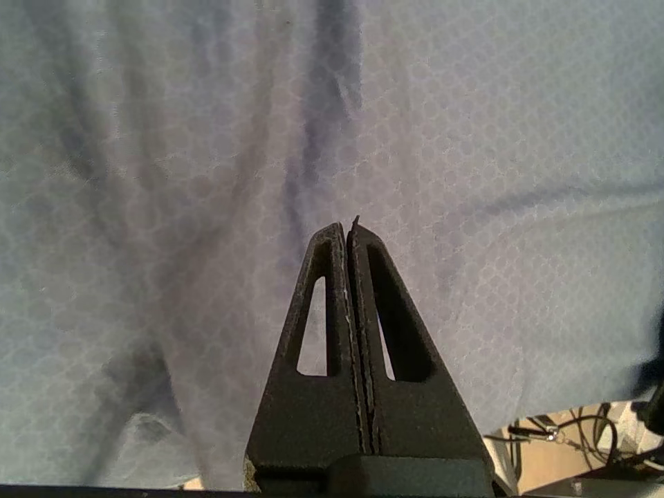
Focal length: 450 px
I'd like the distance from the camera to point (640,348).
Roughly 26.8 cm.

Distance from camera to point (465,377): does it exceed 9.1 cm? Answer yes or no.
yes

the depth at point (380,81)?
Approximately 15.7 cm.

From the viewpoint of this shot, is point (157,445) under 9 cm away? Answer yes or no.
no

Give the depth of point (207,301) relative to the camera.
It's roughly 14.0 cm from the lens.

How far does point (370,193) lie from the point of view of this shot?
Somewhere near 15.9 cm.

